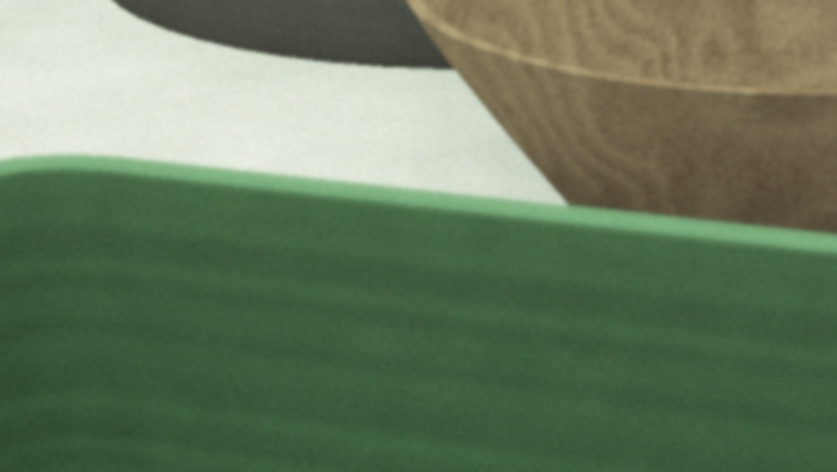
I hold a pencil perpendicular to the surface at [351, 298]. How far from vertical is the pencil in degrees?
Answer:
90
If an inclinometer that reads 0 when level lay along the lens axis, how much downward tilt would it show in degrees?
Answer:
22
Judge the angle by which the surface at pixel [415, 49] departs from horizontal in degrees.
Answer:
81
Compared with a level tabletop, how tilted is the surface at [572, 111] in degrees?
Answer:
54
